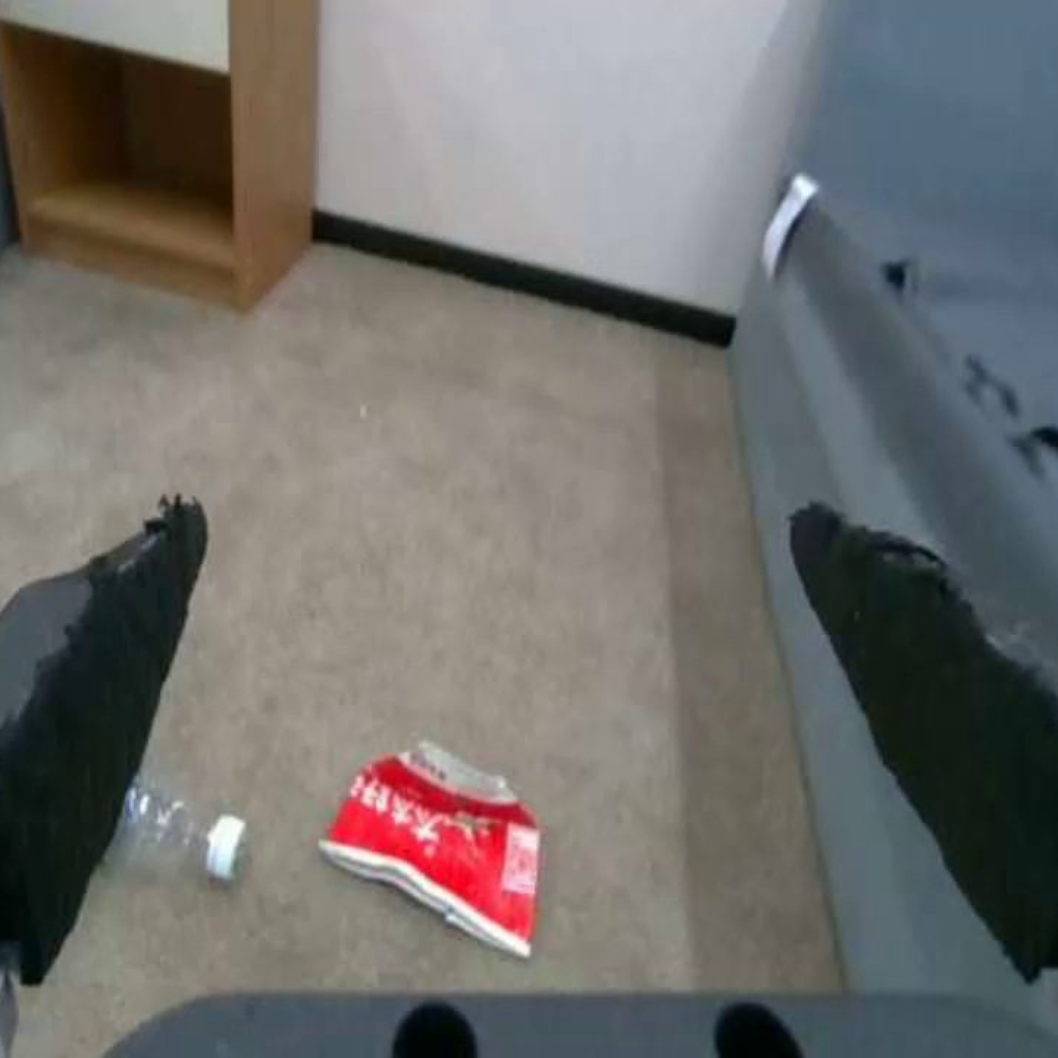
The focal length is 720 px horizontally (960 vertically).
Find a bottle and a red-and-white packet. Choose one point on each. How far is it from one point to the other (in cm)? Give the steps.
Bottle: pixel (160, 832), depth ≈ 53.2 cm
Red-and-white packet: pixel (435, 828), depth ≈ 56.4 cm
Gap across the image ≈ 20.4 cm
Depth gap = 56.4 - 53.2 = 3.2 cm
Total distance = sqrt(gap across the image^2 + depth gap^2) = sqrt(20.4^2 + 3.2^2) = 20.6 cm
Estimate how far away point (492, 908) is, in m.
0.537
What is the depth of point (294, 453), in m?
0.921
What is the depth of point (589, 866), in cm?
58.9
